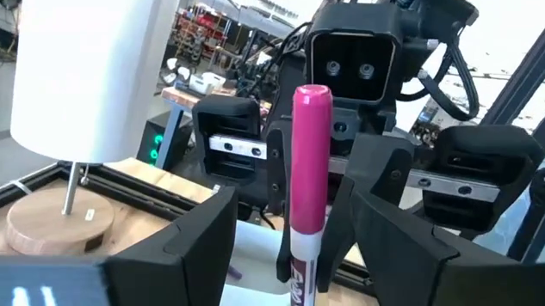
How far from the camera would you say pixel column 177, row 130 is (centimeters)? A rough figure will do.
169 centimeters.
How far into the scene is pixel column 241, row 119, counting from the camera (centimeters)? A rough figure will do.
18 centimeters.
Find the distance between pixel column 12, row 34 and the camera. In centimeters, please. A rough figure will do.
323 centimeters.
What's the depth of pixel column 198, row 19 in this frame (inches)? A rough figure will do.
155 inches.
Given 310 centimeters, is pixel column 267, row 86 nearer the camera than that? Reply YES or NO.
YES.
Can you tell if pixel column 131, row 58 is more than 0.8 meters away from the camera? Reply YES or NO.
NO.
